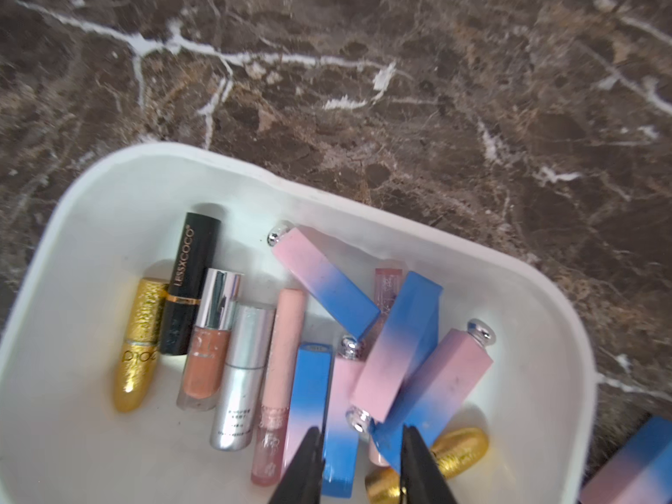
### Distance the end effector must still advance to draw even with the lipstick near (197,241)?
About 9.3 cm

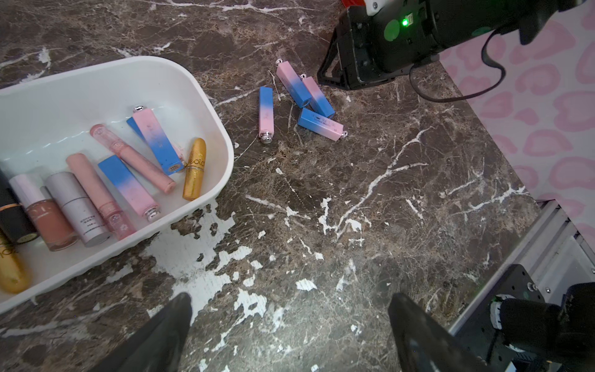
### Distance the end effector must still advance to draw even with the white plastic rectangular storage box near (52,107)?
About 15.5 cm

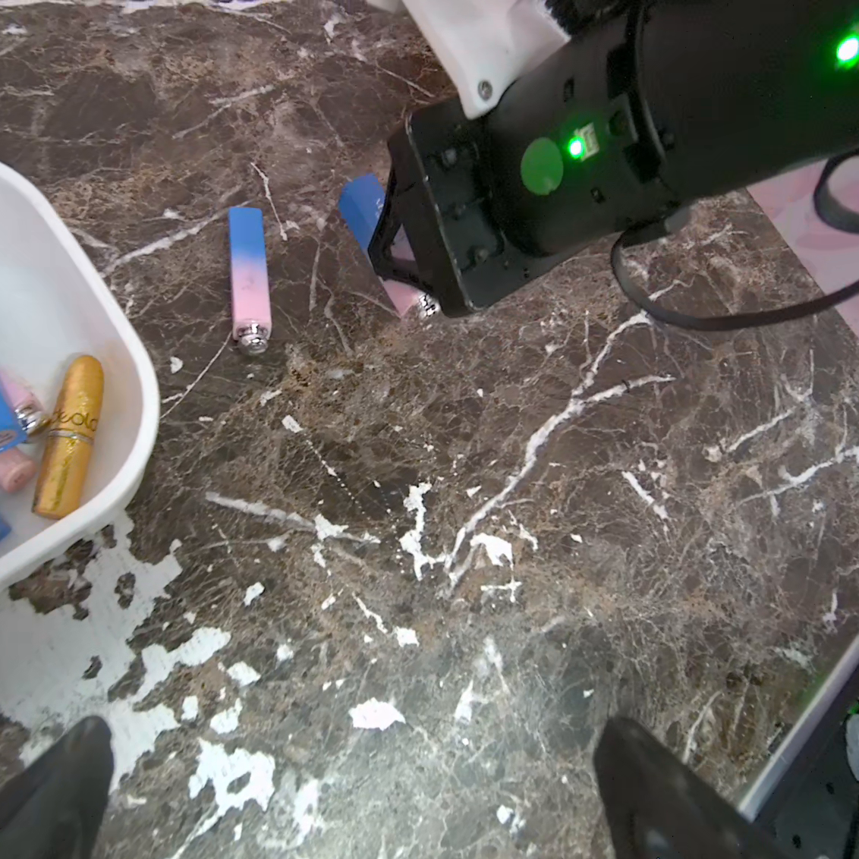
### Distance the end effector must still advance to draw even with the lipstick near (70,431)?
About 14.9 cm

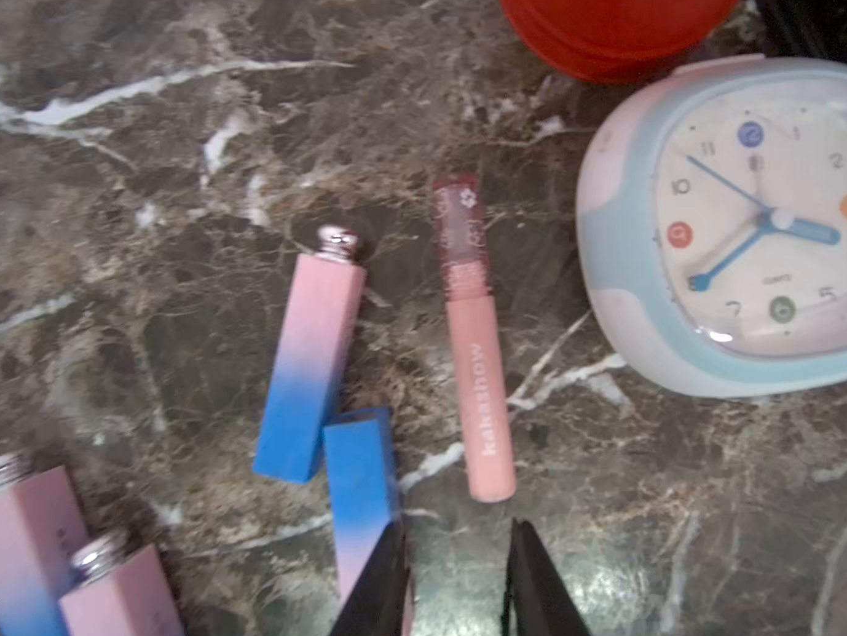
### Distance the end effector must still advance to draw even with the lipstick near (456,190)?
About 8.4 cm

